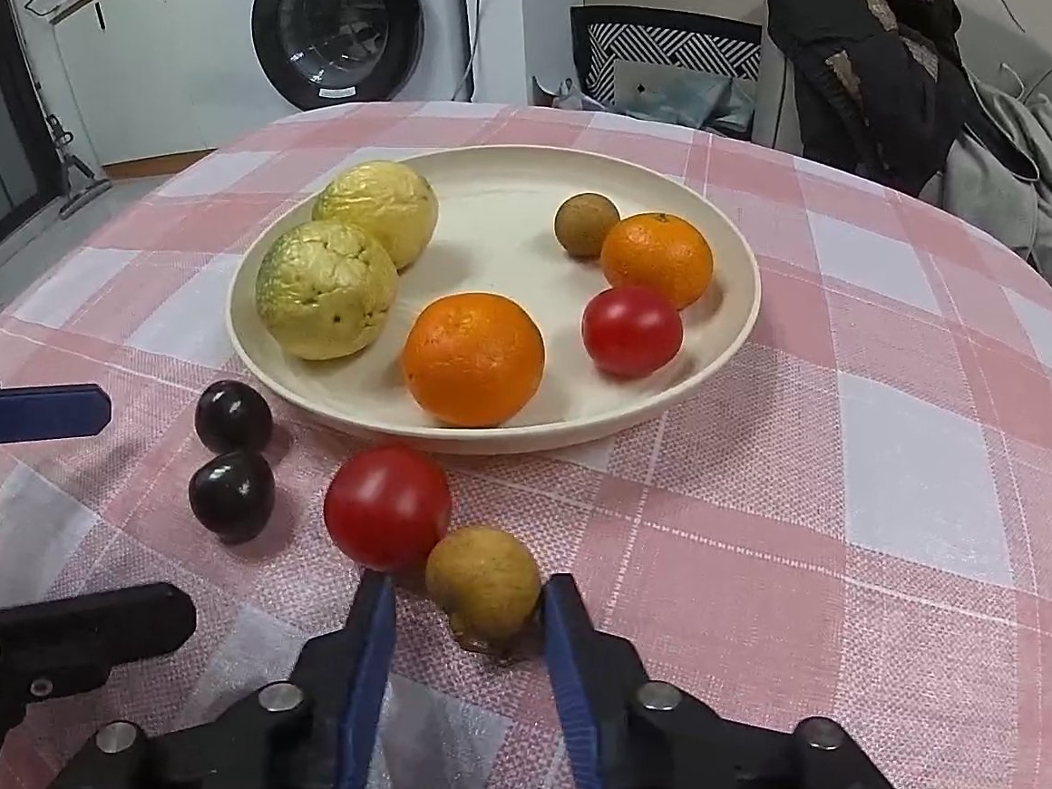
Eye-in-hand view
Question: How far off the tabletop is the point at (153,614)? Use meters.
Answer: ~0.033 m.

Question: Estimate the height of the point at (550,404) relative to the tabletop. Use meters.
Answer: ~0.000 m.

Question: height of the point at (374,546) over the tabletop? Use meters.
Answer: ~0.018 m.

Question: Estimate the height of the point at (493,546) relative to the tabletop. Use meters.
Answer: ~0.022 m.

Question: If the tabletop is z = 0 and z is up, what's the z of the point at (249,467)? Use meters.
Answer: ~0.019 m.

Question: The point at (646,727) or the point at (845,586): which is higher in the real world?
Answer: The point at (646,727).

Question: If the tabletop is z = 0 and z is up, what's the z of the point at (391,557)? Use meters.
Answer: ~0.015 m.

